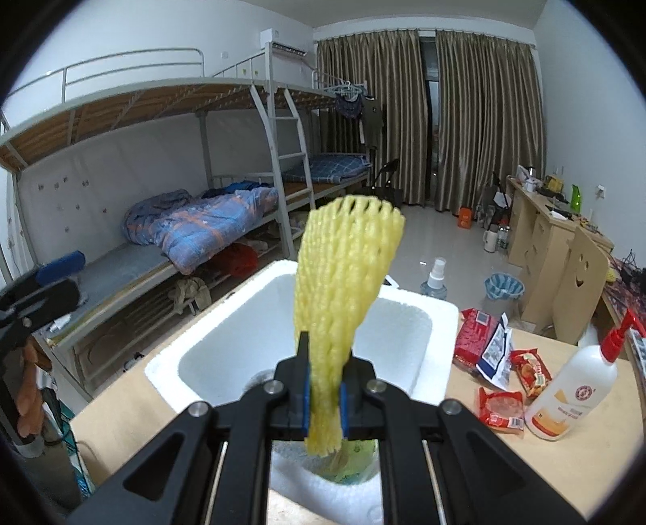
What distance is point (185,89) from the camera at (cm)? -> Depth: 102.8 cm.
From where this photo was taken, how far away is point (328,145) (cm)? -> Maybe 352.5 cm.
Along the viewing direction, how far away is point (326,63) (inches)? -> Roughly 109.3 in from the viewpoint.
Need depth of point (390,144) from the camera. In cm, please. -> Point (390,144) sits about 305.8 cm away.
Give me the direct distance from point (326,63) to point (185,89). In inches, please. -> Somewhere around 113.9 in.
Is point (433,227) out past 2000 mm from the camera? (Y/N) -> Y
